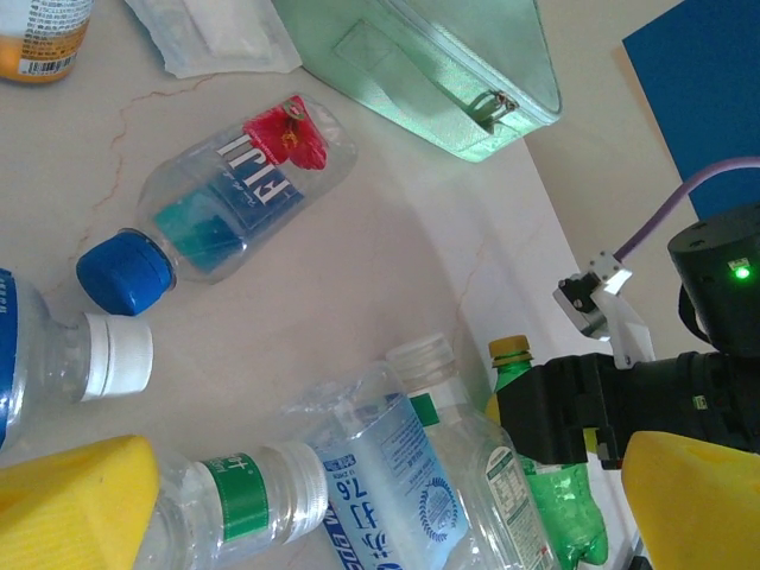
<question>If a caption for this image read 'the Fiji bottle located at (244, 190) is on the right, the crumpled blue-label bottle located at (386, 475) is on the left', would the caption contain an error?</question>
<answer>Yes.</answer>
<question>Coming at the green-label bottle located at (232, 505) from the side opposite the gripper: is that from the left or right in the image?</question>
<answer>Left.</answer>
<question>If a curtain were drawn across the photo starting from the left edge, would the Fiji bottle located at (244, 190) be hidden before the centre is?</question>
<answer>Yes.</answer>
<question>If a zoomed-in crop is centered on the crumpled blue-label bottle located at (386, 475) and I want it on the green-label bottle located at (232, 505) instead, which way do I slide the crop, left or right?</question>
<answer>Left.</answer>
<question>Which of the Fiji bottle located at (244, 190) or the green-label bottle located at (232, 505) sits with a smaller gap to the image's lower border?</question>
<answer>The green-label bottle.</answer>
